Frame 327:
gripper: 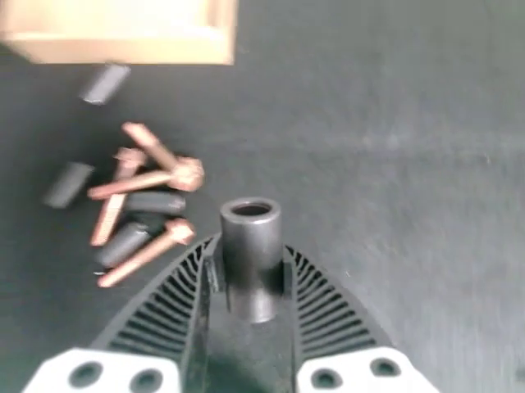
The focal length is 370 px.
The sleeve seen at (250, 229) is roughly 0.8 inches across.
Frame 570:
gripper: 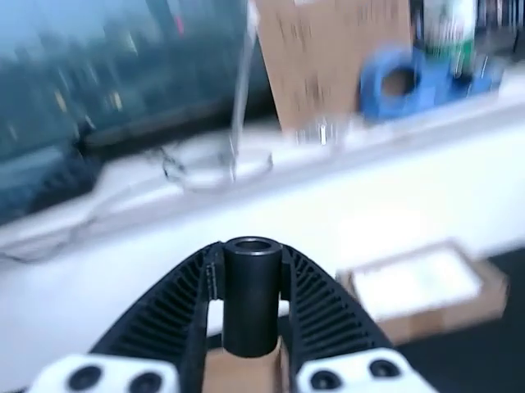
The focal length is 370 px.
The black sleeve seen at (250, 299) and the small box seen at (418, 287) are 18.9 inches apart.
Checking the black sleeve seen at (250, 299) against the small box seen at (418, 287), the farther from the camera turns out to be the small box.
